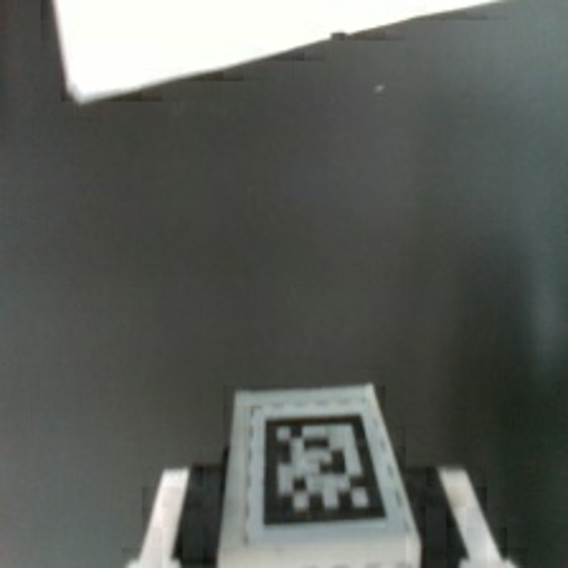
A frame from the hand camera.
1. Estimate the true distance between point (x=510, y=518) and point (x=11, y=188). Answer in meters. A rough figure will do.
Roughly 0.20 meters.
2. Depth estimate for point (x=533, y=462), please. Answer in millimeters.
Around 166 millimeters.
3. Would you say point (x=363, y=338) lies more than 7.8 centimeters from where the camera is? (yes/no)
yes
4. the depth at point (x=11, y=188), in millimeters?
Close to 126 millimeters.
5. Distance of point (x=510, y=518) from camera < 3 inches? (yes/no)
no
